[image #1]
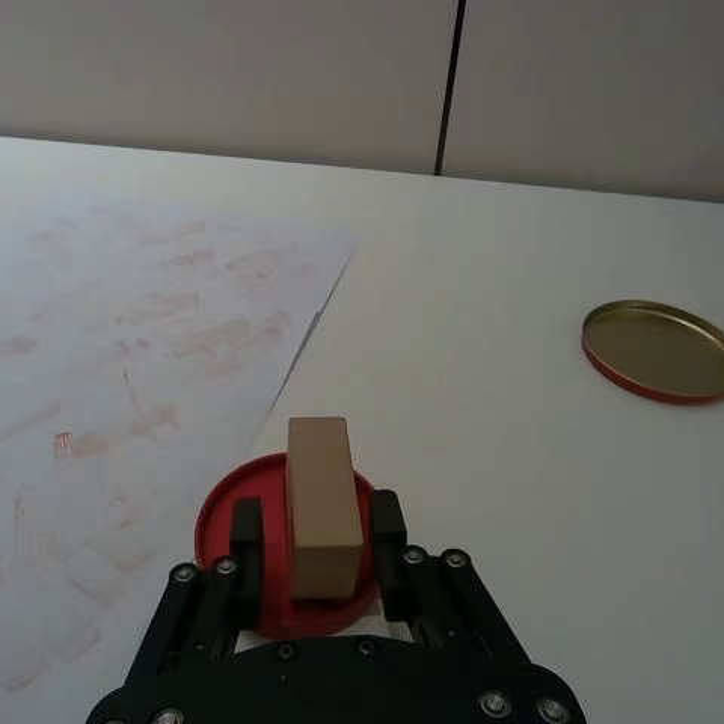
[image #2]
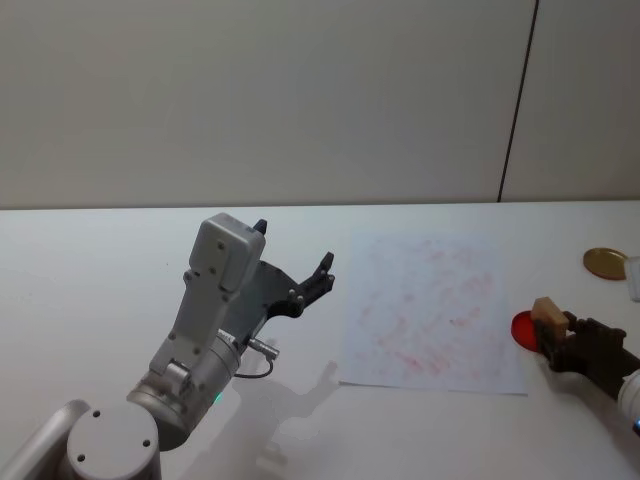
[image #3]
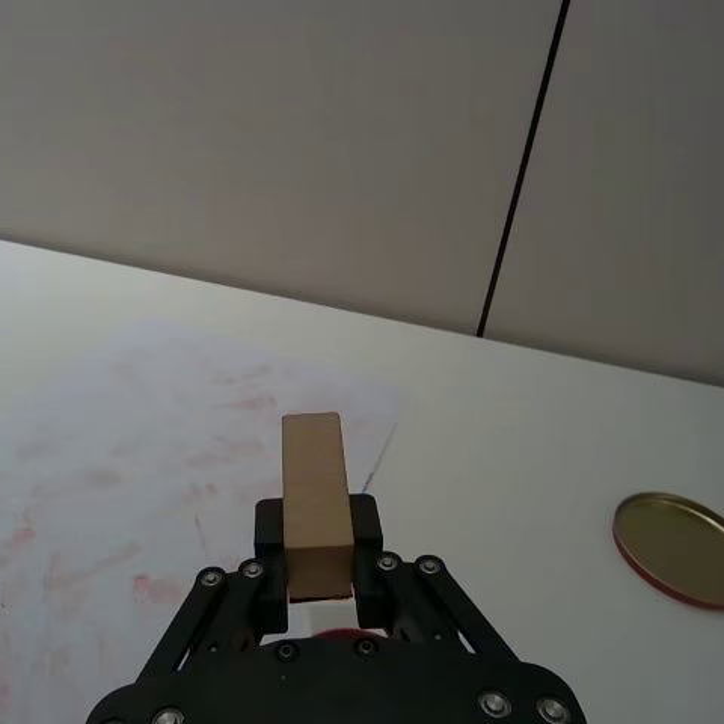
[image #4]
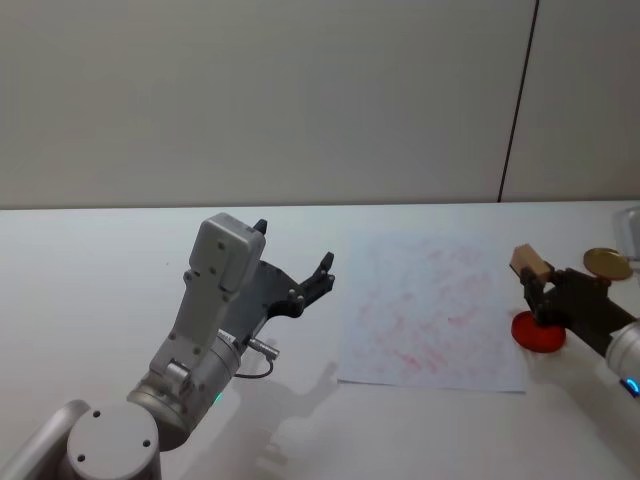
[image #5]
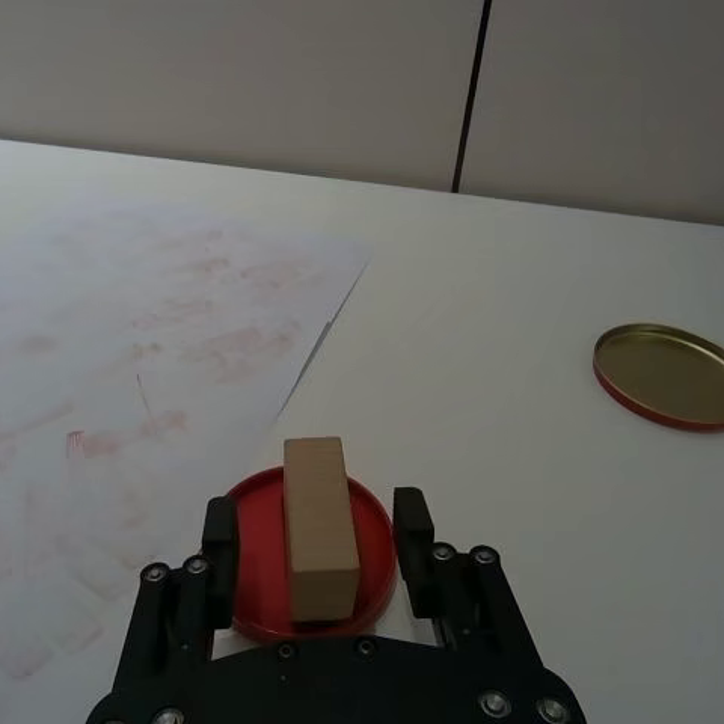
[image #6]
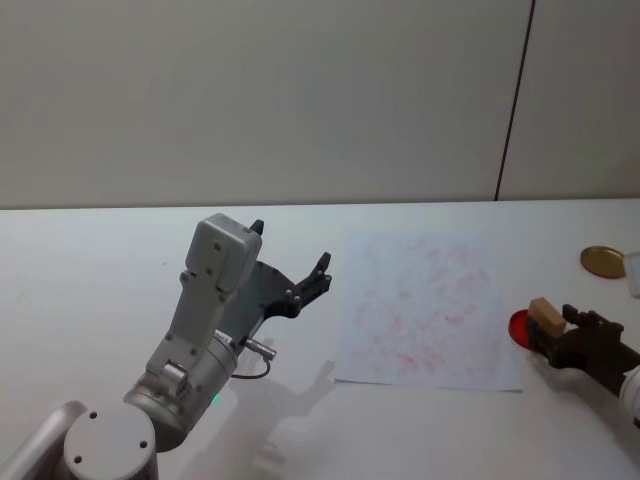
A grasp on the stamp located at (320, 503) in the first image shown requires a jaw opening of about 0.7 inches.
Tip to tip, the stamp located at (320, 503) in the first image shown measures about 2.0 inches.
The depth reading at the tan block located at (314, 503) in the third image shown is 6.4 inches.
